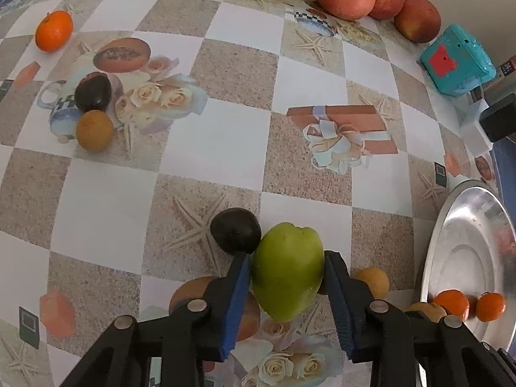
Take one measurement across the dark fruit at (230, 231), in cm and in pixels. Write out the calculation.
Physical size ≈ 2.6 cm
Edge pixels: (211, 233), (260, 228)
Size in pixels = √((260 - 211)² + (233 - 228)²) = 49 px
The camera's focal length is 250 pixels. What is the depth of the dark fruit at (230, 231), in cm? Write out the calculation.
Distance from the camera = focal length · physical size / size in pixels = 250 · 2.6 / 49 = 13.3 cm
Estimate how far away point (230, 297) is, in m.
0.083
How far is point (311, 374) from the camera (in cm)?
13.3
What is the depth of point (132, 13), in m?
0.159
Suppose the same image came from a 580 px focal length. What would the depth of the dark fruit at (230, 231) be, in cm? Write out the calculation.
Distance from the camera = focal length · physical size / size in pixels = 580 · 2.6 / 49 = 30.8 cm
